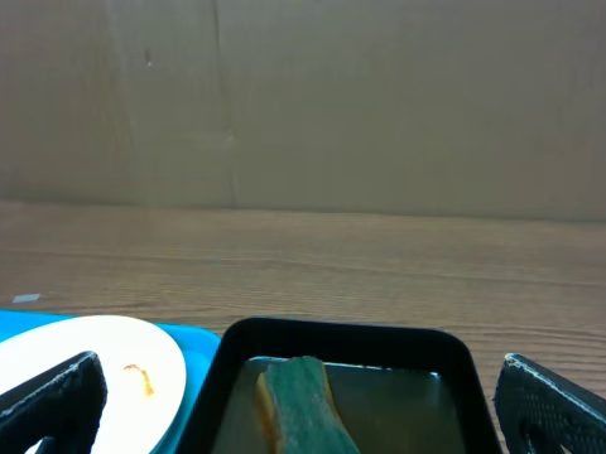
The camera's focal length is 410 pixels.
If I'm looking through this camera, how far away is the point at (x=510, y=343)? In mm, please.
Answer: It's about 368mm away.
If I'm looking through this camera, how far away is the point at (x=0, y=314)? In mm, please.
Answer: It's about 398mm away.
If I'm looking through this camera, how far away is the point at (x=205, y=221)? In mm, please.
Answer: It's about 607mm away.
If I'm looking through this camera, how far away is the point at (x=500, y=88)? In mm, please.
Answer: It's about 524mm away.
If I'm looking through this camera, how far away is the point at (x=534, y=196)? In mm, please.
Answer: It's about 583mm away.
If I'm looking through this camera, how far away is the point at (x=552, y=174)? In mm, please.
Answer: It's about 567mm away.
